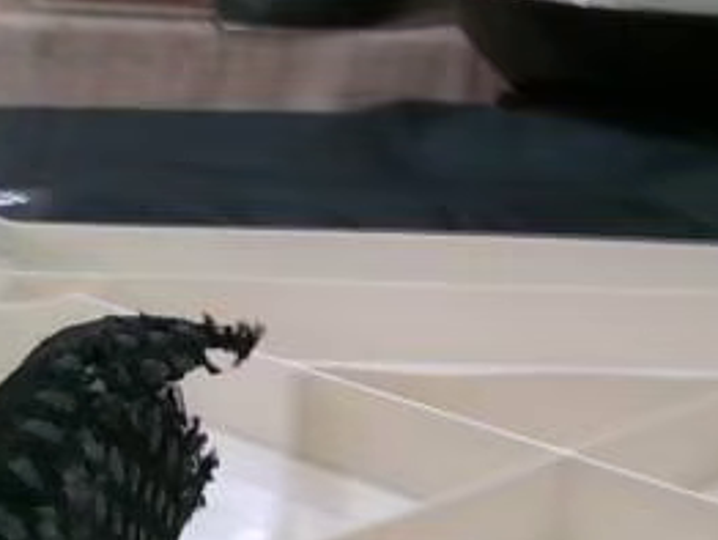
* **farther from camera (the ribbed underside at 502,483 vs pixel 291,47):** pixel 291,47
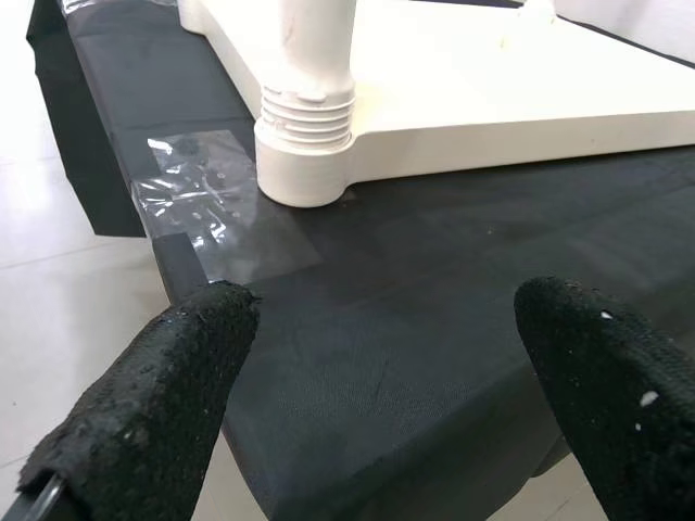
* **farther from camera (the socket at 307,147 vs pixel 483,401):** the socket at 307,147
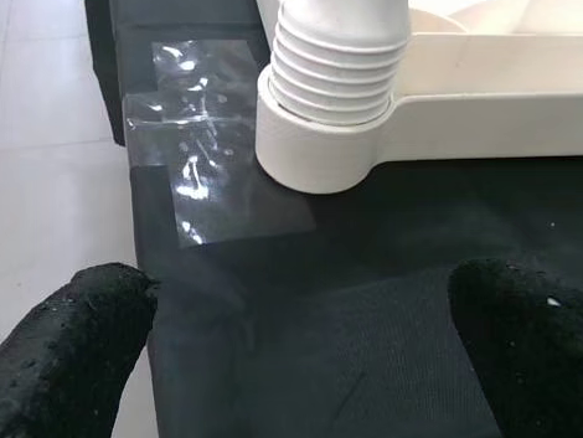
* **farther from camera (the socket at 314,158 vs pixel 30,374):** the socket at 314,158
